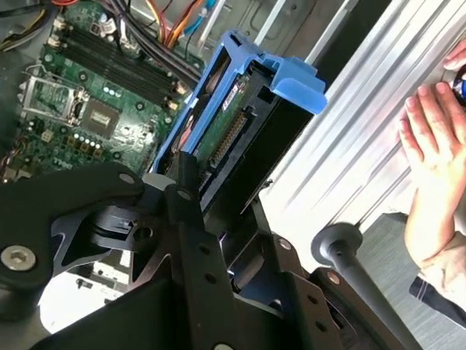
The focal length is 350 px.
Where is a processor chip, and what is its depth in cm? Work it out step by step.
Location: (100, 119)
Edges: (85, 111), (115, 126)
Size in the image = √((115 − 85)² + (126 − 111)²) = 34 px
Real size ≈ 4.1 cm
Distance = focal length × real size / size in the image = 350 × 4.1 / 34 = 42.2 cm
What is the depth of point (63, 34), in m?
0.379
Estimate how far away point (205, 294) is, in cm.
7.7
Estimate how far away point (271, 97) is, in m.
0.121
